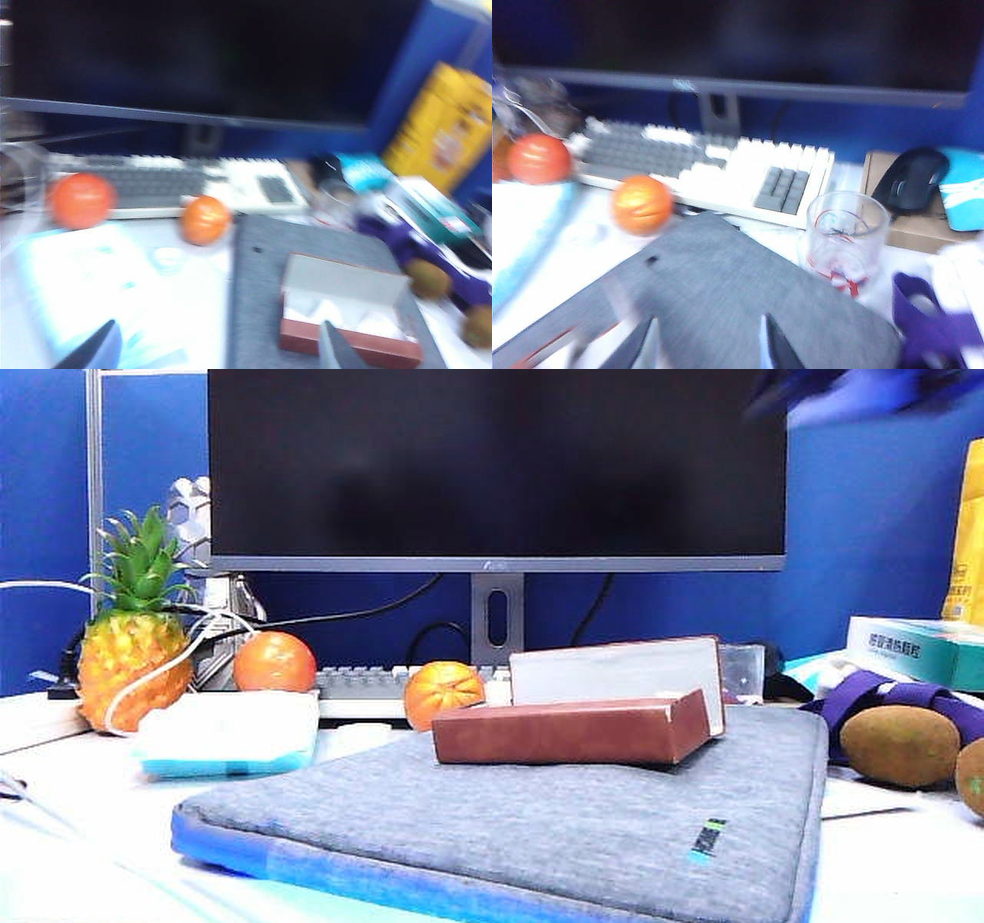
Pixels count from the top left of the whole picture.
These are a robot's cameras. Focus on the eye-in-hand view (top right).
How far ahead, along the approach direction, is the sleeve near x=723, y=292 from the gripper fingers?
~169 mm
